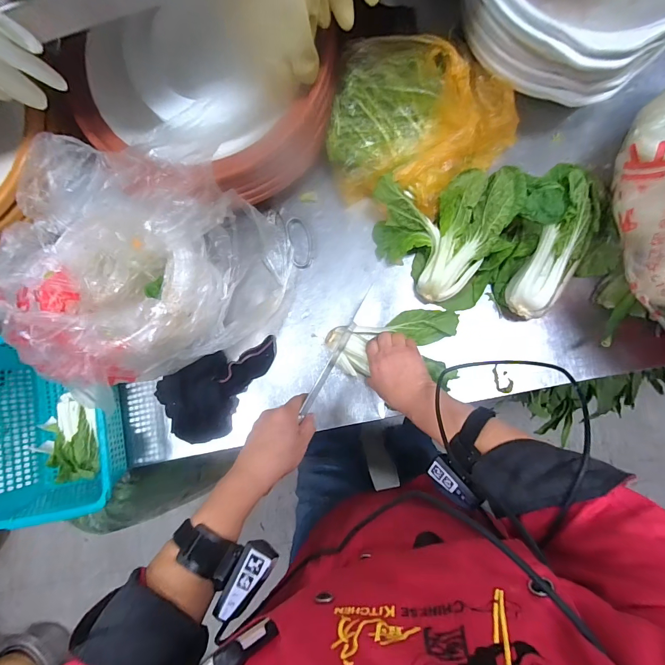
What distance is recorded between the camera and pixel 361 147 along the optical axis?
523 mm

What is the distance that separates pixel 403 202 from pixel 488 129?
0.179m

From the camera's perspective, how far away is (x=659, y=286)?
371 millimetres

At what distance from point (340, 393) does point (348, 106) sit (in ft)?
1.408

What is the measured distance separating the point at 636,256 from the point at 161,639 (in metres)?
0.597

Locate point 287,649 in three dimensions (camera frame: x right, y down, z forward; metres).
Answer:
(-0.027, 0.188, 0.212)

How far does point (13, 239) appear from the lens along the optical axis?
523 millimetres

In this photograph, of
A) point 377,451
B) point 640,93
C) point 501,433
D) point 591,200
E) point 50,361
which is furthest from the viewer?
point 377,451

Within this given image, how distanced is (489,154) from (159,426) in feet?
2.325

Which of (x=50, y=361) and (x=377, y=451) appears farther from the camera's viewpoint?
(x=377, y=451)

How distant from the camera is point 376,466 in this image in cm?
131.1

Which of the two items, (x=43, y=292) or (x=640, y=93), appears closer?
(x=43, y=292)

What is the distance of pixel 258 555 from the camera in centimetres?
35.3

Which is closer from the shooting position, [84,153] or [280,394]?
[84,153]

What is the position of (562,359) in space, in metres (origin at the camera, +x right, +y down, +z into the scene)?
(0.354, 0.041, 0.552)

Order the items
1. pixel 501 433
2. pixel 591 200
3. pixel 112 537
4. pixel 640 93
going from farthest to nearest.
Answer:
pixel 112 537 > pixel 640 93 > pixel 591 200 > pixel 501 433

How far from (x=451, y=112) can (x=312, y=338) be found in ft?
1.315

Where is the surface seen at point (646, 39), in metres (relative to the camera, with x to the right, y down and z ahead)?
(0.369, -0.344, 0.421)

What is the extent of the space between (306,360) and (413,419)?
0.220 meters

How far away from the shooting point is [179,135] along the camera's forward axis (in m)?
0.424

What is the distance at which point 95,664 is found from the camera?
284mm

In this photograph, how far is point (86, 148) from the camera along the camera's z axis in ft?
1.569

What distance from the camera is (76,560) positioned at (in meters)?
1.452
